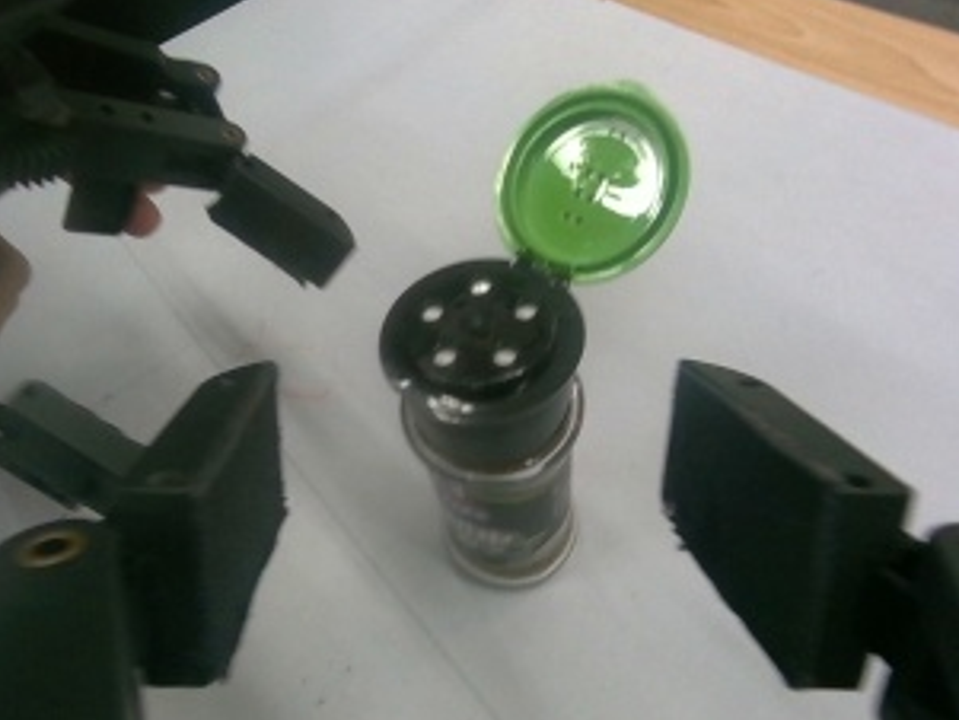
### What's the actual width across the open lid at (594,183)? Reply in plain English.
About 3.8 cm across.

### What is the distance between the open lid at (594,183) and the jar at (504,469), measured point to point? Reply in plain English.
Just about 6.3 cm.

